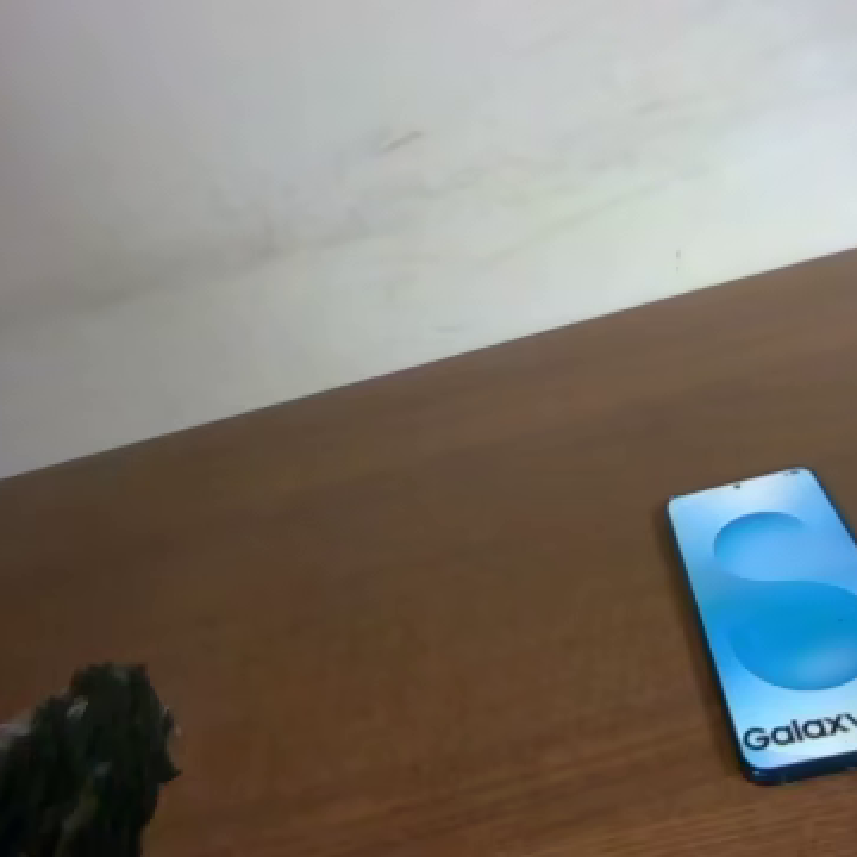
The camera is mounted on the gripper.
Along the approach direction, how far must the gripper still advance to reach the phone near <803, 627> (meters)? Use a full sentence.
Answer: The forward distance from the fingertips along the approach axis to the phone near <803, 627> is 0.166 m.
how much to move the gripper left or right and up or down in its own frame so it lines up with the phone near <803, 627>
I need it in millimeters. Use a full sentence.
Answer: To center the phone near <803, 627> on the tool axis, the gripper moves 106 mm right and 130 mm down.
